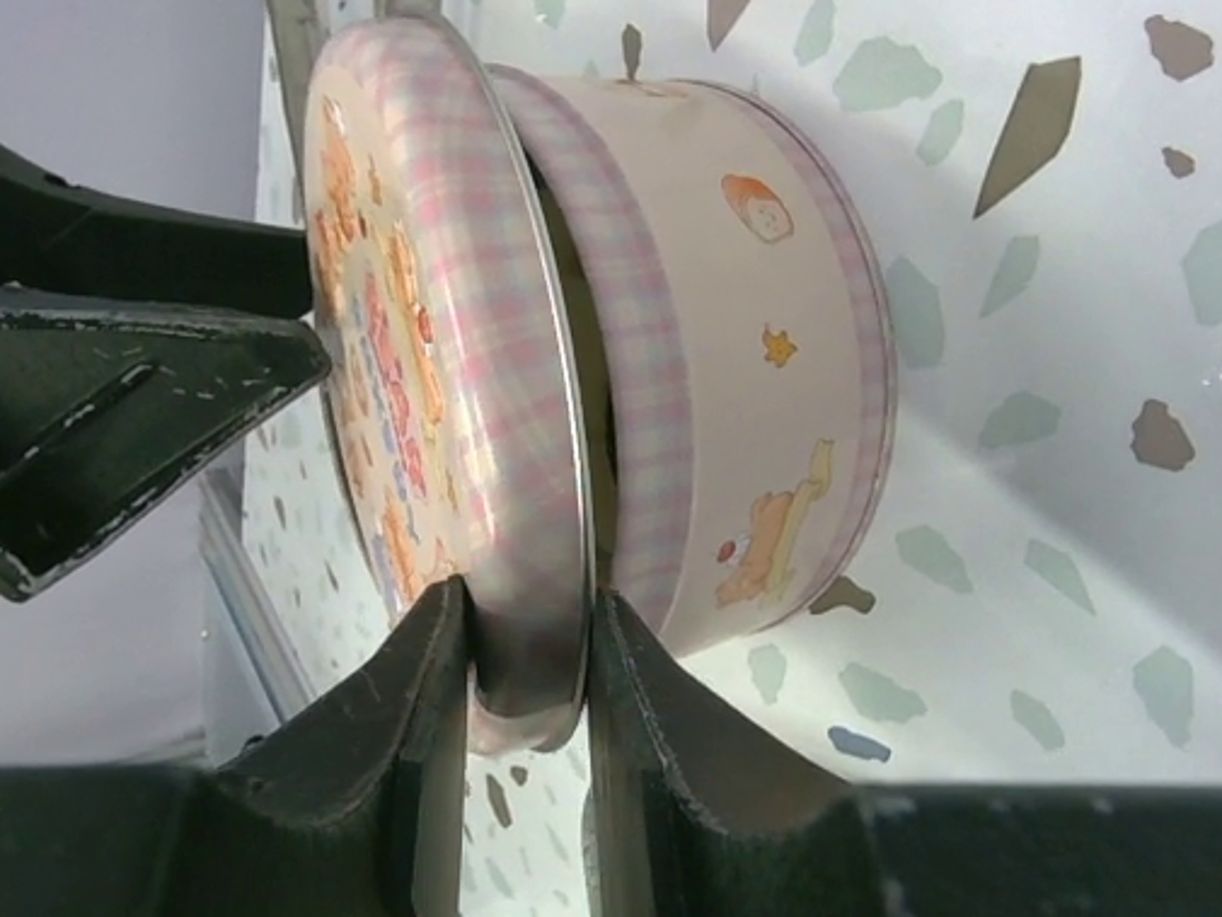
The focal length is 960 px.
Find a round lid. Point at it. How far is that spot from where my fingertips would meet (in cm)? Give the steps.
Where the fingertips would meet: pixel (532, 608), depth ≈ 14.9 cm
Round lid: pixel (456, 407), depth ≈ 12.5 cm
Forward = object depth − fingertip depth = 12.5 − 14.9 = -2.4 cm
Right of the fingertips ≈ -1.0 cm
Down from the fingertips ≈ -2.9 cm
Straight-line distance = √(forward² + right² + down²) = √((-2.4)² + (-1.0)² + (-2.9)²) = 3.9 cm
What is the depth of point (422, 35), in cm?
14.0
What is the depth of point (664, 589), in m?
0.154
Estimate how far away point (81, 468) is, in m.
0.205
